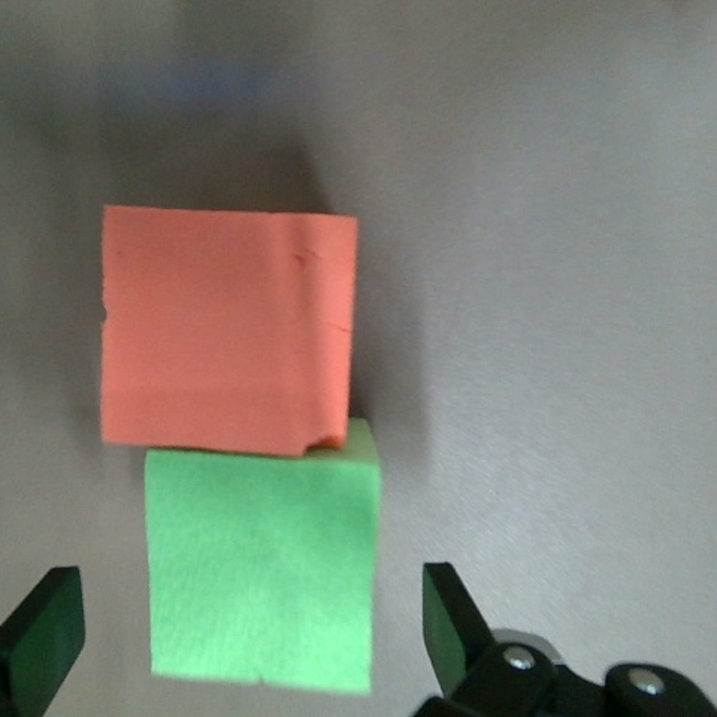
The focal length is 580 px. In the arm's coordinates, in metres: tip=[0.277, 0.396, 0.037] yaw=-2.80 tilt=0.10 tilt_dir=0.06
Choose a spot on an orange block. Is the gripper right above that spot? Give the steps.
Orange block: pixel (224, 329)
Where the gripper would land: (253, 571)
Gap right in the picture: about -0.003 m
Gap up in the picture: about 0.069 m
Picture right, in the arm's axes = (cos(yaw), sin(yaw)) = (cos(-2.80), sin(-2.80)) = (-0.942, -0.335)
Picture up, in the arm's axes = (-sin(yaw), cos(yaw)) = (0.335, -0.942)
Move = gap right * picture right + gap up * picture up = -0.003 * (-0.942, -0.335) + 0.069 * (0.335, -0.942) = (0.026, -0.064) m
New position = tip + move = (0.277, 0.396) + (0.026, -0.064) = (0.303, 0.332) m
Length of the move = sqrt(0.026^2 + (-0.064)^2) = 0.069 m
Lined up (within 0.02 m)? 0.069 >= 0.02, so no
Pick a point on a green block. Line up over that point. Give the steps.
Green block: pixel (260, 568)
Where the gripper would land: (253, 571)
Gap right in the picture: about 0.004 m
Gap up in the picture: about 0.008 m
Picture right, in the arm's axes = (cos(yaw), sin(yaw)) = (cos(-2.80), sin(-2.80)) = (-0.942, -0.335)
Picture up, in the arm's axes = (-sin(yaw), cos(yaw)) = (0.335, -0.942)
Move = gap right * picture right + gap up * picture up = 0.004 * (-0.942, -0.335) + 0.008 * (0.335, -0.942) = (-0.001, -0.009) m
New position = tip + move = (0.277, 0.396) + (-0.001, -0.009) = (0.276, 0.387) m
Length of the move = sqrt((-0.001)^2 + (-0.009)^2) = 0.009 m
Lined up before the move (within 0.02 m)? 0.009 < 0.02, so yes
